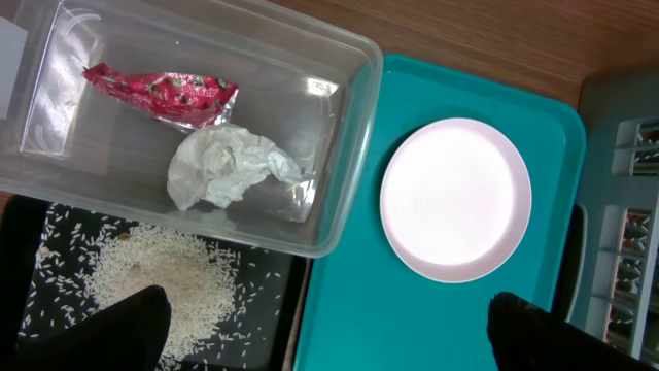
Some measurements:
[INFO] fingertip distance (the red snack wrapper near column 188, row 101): 29 cm
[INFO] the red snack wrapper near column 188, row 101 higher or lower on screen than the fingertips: higher
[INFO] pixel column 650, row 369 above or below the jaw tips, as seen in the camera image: below
